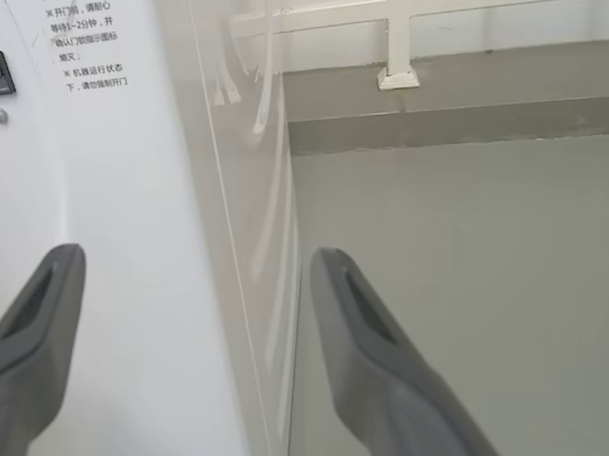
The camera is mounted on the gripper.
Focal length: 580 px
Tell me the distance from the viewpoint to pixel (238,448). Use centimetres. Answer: 38.6
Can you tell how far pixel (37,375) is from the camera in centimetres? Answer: 7.5
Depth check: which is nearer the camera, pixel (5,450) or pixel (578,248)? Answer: pixel (5,450)
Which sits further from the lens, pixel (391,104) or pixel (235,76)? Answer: pixel (391,104)
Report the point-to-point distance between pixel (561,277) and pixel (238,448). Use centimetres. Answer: 51.5
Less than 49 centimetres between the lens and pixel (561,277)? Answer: No.
